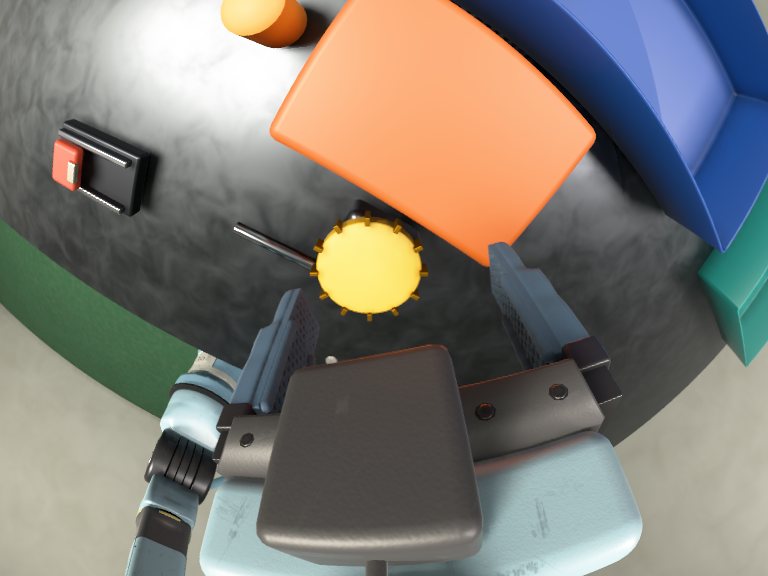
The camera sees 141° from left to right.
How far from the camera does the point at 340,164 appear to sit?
21.4 cm

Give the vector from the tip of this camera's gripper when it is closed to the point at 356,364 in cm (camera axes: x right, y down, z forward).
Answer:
(-1.2, 1.3, -10.2)

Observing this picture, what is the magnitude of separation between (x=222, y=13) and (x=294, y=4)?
65 millimetres

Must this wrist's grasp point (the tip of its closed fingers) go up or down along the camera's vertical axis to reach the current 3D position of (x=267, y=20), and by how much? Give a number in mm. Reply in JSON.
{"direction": "up", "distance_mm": 216}

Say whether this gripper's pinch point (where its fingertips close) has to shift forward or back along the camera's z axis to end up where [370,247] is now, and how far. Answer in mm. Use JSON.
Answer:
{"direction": "forward", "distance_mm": 141}

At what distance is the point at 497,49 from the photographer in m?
0.164

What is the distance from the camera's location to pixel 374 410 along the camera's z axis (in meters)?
0.046

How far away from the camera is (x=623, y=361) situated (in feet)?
1.711

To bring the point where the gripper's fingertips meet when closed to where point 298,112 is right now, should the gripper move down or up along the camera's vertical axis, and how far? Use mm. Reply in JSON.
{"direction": "up", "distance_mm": 124}

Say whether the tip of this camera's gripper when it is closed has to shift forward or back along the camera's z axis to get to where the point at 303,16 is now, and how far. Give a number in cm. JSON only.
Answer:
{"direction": "forward", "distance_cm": 6.2}

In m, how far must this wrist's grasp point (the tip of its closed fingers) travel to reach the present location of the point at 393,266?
0.155

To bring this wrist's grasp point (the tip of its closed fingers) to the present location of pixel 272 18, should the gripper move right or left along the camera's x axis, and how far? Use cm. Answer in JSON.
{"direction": "left", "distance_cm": 9.7}

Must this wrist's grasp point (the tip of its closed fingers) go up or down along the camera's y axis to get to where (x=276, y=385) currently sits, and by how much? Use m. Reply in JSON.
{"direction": "down", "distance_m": 0.035}

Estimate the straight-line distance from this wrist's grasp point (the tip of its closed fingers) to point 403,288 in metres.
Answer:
0.168

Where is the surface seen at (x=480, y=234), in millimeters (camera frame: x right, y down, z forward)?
(79, -44, 244)

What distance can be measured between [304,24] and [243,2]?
0.086 meters

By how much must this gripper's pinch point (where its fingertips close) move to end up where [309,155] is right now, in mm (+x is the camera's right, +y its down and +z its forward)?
(-62, -98, 53)

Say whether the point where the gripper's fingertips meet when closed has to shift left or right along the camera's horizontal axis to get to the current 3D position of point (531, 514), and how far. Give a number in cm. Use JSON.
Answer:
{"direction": "right", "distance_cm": 1.9}

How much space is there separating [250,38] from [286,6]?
0.044m

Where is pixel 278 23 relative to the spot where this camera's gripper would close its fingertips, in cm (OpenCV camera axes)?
(-9.5, -22.2, 2.7)
